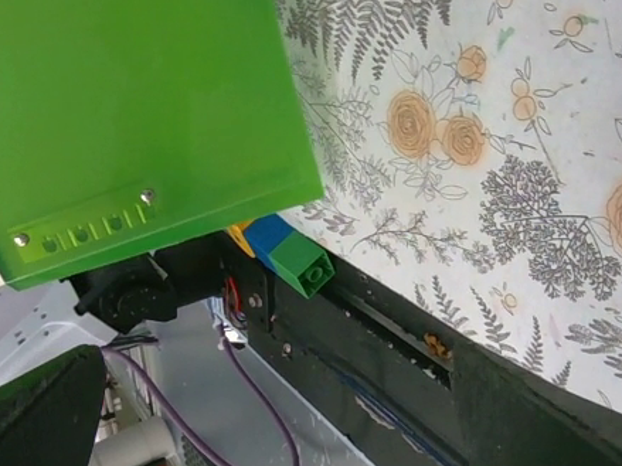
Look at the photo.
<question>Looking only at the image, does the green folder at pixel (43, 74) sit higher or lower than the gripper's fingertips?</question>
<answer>Higher</answer>
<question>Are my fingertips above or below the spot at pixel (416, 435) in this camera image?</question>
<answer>Above</answer>
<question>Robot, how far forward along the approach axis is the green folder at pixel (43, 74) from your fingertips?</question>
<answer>9.5 inches</answer>
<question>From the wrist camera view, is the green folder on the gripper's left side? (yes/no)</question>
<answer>Yes</answer>
